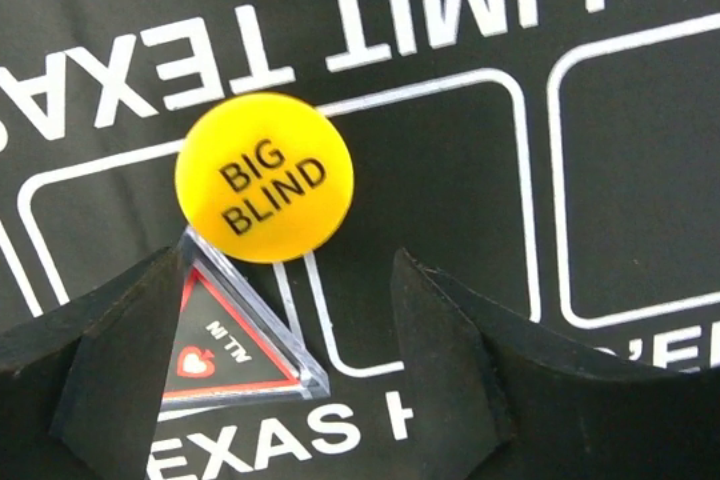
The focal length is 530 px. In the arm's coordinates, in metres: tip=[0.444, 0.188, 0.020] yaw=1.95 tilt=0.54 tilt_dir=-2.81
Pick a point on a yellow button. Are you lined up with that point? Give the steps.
Yellow button: pixel (263, 168)
Going straight down, the gripper lands at: (286, 249)
Gap right in the image: about -0.006 m
Gap up in the image: about 0.025 m
Image right, in the arm's axes = (cos(yaw), sin(yaw)) = (cos(1.95), sin(1.95)) = (-0.370, 0.929)
Image up, in the arm's axes = (-sin(yaw), cos(yaw)) = (-0.929, -0.370)
Move = gap right * image right + gap up * image up = -0.006 * (-0.370, 0.929) + 0.025 * (-0.929, -0.370) = (-0.021, -0.015) m
Goal = tip + move = (0.444, 0.188) + (-0.021, -0.015) = (0.423, 0.173) m
Distance to move = sqrt((-0.021)^2 + (-0.015)^2) = 0.026 m
Lined up (within 0.02 m)? 0.026 >= 0.02, so no
